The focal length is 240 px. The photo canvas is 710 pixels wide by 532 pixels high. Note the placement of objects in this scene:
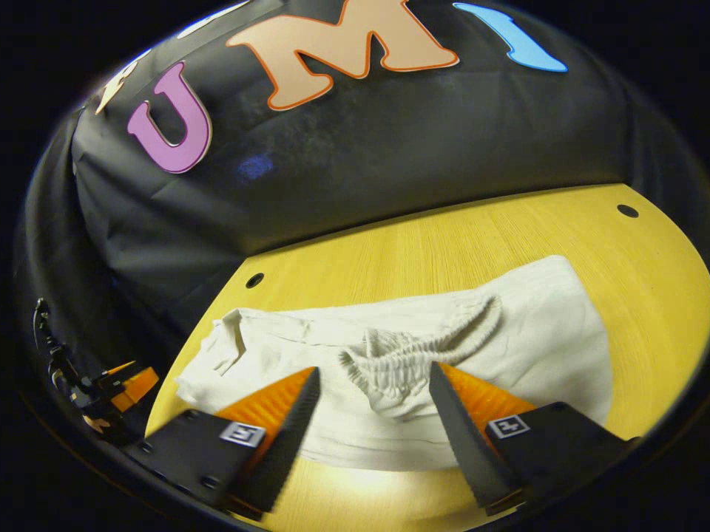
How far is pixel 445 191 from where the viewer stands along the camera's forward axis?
0.440 m

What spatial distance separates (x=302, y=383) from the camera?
123mm

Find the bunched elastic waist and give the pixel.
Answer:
(411, 347)

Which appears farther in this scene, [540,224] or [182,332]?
[182,332]

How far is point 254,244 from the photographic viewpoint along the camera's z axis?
62.4 cm

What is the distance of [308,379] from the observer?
128 mm

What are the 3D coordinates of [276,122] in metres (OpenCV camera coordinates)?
(-0.153, -0.311, 0.356)

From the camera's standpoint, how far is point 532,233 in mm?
325

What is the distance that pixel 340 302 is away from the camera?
1.226 feet

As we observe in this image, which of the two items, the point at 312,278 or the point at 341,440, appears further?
the point at 312,278

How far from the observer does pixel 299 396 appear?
0.353ft

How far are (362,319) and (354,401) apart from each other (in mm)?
120

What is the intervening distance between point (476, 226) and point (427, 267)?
149mm

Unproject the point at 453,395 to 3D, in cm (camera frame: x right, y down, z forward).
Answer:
(4.8, 7.3, 9.3)

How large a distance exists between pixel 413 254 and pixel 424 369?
27.6cm

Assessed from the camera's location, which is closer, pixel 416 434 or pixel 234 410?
pixel 234 410

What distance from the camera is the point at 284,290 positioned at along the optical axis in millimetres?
463

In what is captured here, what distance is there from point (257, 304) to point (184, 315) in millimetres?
572
